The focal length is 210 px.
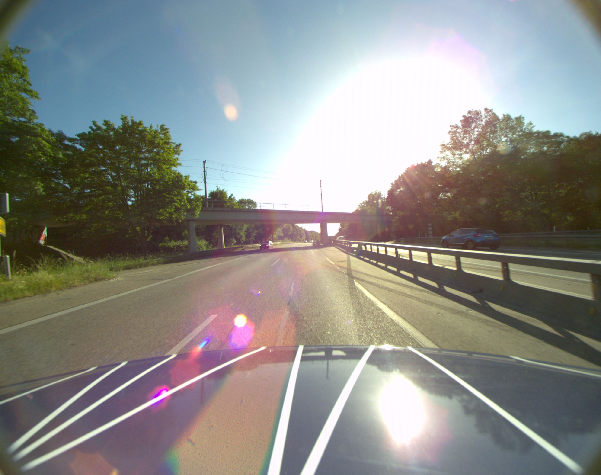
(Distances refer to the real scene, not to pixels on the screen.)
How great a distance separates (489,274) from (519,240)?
8.96 metres

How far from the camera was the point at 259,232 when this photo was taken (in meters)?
78.2

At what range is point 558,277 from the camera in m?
3.14

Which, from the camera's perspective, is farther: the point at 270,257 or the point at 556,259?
the point at 270,257

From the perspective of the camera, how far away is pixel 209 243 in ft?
142

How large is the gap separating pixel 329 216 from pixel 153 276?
36.4m

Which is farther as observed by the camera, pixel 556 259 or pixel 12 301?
pixel 556 259

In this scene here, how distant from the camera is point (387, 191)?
53.8 m

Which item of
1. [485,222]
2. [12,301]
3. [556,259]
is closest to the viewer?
[12,301]

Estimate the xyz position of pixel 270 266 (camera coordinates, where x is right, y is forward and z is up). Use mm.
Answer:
(-1901, 12617, -1613)

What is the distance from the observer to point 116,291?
752cm

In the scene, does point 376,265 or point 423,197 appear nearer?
point 376,265

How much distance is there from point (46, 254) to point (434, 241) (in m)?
43.3

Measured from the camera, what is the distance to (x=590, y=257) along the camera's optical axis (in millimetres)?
9644

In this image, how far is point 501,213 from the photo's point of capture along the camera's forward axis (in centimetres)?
3445

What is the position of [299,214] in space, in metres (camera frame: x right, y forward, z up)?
(-0.33, 36.88, 4.38)

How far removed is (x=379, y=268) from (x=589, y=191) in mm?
35960

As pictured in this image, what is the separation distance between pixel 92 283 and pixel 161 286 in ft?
8.83

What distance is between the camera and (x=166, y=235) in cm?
3913

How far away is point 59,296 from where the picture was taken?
6.83 metres

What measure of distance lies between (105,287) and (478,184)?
4598 centimetres

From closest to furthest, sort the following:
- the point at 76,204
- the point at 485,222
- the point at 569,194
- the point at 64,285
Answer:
the point at 64,285, the point at 76,204, the point at 569,194, the point at 485,222

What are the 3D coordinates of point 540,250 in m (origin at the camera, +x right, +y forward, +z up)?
(15.33, 13.56, -0.69)
